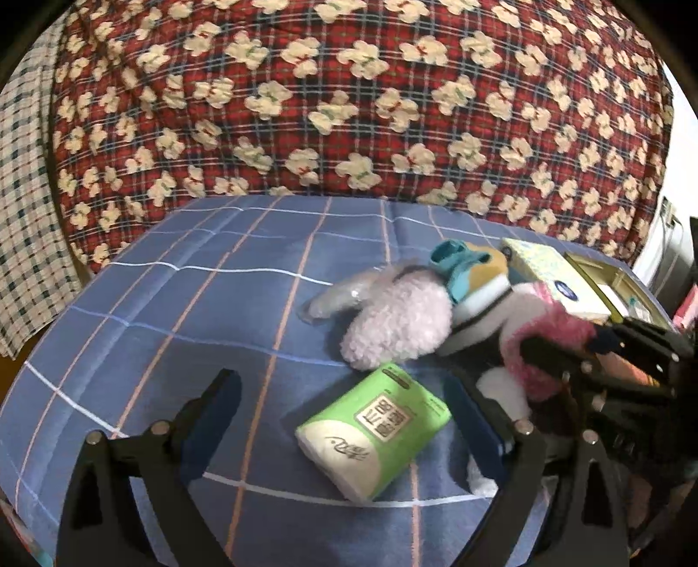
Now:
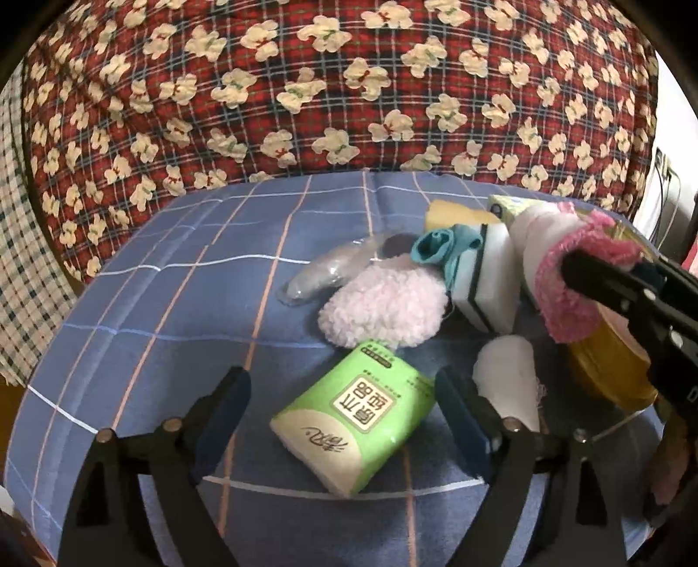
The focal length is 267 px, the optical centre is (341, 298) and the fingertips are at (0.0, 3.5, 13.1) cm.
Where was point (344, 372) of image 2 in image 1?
[367, 390]
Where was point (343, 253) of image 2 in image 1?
[364, 277]
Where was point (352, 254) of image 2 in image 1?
[372, 280]
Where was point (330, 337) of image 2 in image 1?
[354, 359]
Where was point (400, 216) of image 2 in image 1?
[416, 249]
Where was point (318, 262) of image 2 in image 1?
[341, 285]
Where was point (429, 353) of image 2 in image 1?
[441, 379]
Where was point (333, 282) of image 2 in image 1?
[355, 304]
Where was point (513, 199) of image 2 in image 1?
[522, 243]
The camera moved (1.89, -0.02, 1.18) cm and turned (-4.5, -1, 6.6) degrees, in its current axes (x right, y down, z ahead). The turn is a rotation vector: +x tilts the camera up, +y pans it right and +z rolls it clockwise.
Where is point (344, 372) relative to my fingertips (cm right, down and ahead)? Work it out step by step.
Match in image 1: (367, 390)
Lens distortion: small
Corrected for the turn = (367, 390) rotated by (4.5, 1, -6.6) degrees = (380, 364)
Parallax in x = 380 − 344 = 36 px
Pixels from centre = 380 − 341 = 39 px
Depth = (focal length × move right − pixels from centre × move ahead) ÷ parallax = (267 × 1.89 − 39 × 1.18) ÷ 36 = (504.63 − 46.02) ÷ 36 = 458.61 ÷ 36 = 12.7 cm
Right of the camera ≈ 0.2 cm
Down from the camera ≈ 3.7 cm
Offset = (right, down, depth) − fingertips = (0.2, 3.7, 12.7) − (0.0, 3.5, 13.1) = (0.2, 0.2, -0.4) cm
Between the fingers? yes
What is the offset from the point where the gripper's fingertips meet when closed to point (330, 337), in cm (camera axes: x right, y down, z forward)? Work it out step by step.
Match in image 1: (354, 359)
Lens distortion: small
Corrected for the turn = (354, 359) rotated by (4.5, 1, -6.6) degrees = (364, 335)
Parallax in x = 364 − 330 = 34 px
Pixels from centre = 364 − 341 = 23 px
Depth = (focal length × move right − pixels from centre × move ahead) ÷ parallax = (267 × 1.89 − 23 × 1.18) ÷ 34 = (504.63 − 27.14) ÷ 34 = 477.49 ÷ 34 = 14.0 cm
Right of the camera = (x − centre x) × depth ÷ focal length = (330 − 341) × 14.0 ÷ 267 = -0.6 cm
Down from the camera = (y − centre y) × depth ÷ focal length = (337 − 298) × 14.0 ÷ 267 = 2.0 cm
Offset = (right, down, depth) − fingertips = (-0.6, 2.0, 14.0) − (0.0, 3.5, 13.1) = (-0.6, -1.5, 0.9) cm
Between the fingers? maybe
